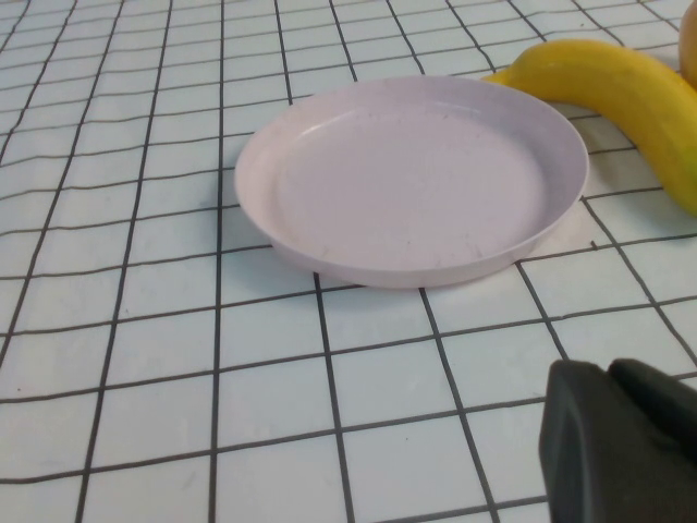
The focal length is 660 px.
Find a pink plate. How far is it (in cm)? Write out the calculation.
Location: (414, 180)
Endpoints: (234, 182), (585, 182)
Span in the image = 585 − 234 = 351 px
Physical span ≈ 18.1 cm
Distance = focal length × physical span / span in the image = 660 × 18.1 / 351 = 34.0 cm
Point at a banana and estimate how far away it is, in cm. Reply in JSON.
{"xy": [621, 92], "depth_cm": 36.9}
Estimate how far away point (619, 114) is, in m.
0.376
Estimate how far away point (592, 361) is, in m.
0.269
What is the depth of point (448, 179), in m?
0.368
